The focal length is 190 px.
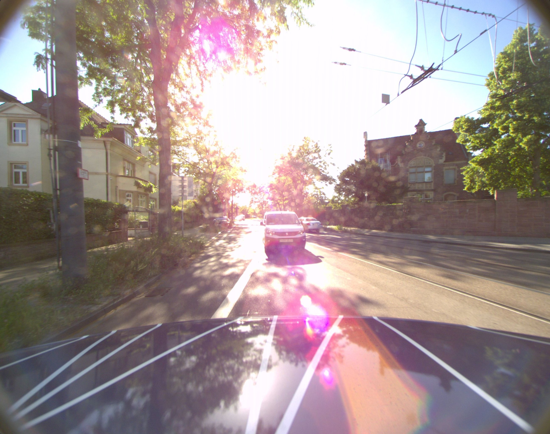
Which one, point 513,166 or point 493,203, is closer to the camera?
point 493,203

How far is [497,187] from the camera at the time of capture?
16968 millimetres

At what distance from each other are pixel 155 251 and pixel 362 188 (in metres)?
26.2

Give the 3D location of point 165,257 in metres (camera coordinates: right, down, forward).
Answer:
(-3.71, 1.29, 6.47)

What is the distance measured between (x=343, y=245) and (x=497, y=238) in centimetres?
915

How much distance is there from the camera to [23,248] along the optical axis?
18.6 ft

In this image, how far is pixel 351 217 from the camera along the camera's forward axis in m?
22.4

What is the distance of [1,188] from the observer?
14.8 metres

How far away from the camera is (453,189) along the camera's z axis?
34653 millimetres

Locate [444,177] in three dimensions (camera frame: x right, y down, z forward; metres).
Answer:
(30.58, -7.51, 35.01)

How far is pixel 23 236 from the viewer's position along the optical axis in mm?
5701

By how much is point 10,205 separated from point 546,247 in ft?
64.5

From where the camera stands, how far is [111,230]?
949 centimetres

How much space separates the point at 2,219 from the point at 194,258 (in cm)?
494

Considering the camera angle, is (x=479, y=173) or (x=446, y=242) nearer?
(x=446, y=242)

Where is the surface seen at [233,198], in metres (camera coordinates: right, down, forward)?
(-11.97, -5.82, 54.57)

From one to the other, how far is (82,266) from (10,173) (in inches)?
799

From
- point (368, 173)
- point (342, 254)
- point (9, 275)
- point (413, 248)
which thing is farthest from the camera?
point (368, 173)

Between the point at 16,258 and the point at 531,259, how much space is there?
16.7 meters

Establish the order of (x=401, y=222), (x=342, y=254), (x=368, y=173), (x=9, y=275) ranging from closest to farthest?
(x=9, y=275) < (x=342, y=254) < (x=401, y=222) < (x=368, y=173)

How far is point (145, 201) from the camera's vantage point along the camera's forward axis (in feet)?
67.2

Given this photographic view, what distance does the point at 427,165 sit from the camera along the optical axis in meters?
33.0

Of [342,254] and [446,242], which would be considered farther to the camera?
[446,242]
